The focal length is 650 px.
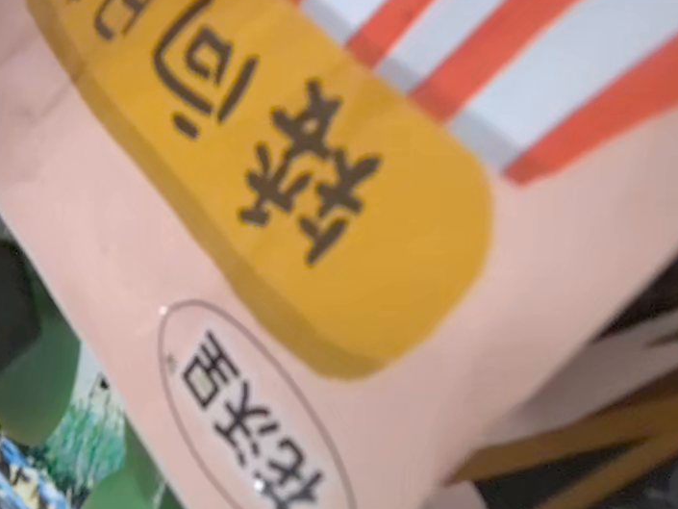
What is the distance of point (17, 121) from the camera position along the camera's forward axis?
9.1cm

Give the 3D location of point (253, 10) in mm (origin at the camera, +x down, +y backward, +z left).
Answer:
(-26, -80, 11)

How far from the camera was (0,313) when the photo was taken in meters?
0.091

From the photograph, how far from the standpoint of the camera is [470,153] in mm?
67

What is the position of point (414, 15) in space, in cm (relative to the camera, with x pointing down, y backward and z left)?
(-2.2, -7.2, -0.7)

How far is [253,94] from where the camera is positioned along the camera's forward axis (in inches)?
3.03

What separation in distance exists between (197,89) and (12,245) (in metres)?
0.039

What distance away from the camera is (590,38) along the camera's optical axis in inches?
2.59

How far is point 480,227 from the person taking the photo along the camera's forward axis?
0.067 metres

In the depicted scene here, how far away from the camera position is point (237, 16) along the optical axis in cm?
8.0

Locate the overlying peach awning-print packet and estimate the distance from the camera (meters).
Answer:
(299,189), 0.075 meters

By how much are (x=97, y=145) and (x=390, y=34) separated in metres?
0.039

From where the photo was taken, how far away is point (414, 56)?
71 mm
